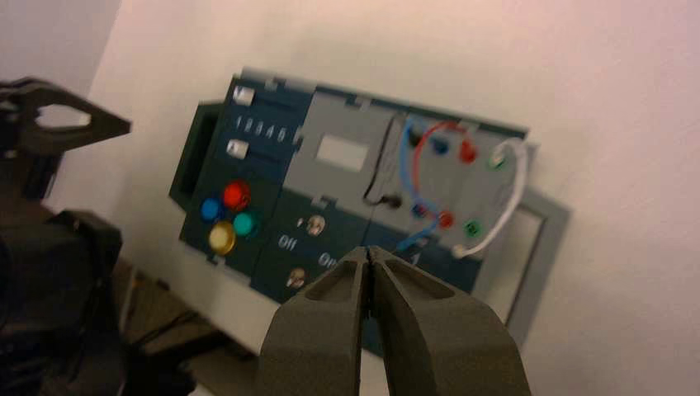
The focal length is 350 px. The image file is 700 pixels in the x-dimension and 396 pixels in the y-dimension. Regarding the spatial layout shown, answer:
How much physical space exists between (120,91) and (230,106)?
0.351m

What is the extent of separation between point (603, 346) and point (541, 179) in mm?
145

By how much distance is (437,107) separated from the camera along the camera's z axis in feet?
1.226

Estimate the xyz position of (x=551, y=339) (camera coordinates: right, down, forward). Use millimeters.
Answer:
(172, 119, 295)

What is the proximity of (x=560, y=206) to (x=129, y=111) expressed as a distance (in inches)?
25.62

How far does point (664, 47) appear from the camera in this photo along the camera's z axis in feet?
0.955

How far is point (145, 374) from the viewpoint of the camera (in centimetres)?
47.4

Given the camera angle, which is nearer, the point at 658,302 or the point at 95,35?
the point at 658,302

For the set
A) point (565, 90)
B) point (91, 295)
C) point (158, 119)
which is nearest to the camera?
point (565, 90)

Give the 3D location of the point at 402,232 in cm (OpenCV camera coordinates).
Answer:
(4.8, 3.0, 31.4)

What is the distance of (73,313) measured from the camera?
1.359 ft

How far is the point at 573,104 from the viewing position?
31.5 centimetres

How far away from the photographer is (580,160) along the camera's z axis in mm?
305

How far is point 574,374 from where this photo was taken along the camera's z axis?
28.6 cm

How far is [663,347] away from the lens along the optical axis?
0.264 meters

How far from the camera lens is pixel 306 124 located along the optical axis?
364 mm

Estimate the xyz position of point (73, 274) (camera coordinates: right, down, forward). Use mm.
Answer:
(-321, 88, 406)

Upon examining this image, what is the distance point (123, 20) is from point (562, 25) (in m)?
0.700

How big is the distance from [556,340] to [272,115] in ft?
1.126

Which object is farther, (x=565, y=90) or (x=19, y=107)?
(x=565, y=90)

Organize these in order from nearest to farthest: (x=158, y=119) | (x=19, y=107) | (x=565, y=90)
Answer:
(x=19, y=107) < (x=565, y=90) < (x=158, y=119)

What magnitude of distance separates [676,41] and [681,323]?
22.7 centimetres

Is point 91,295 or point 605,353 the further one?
point 91,295
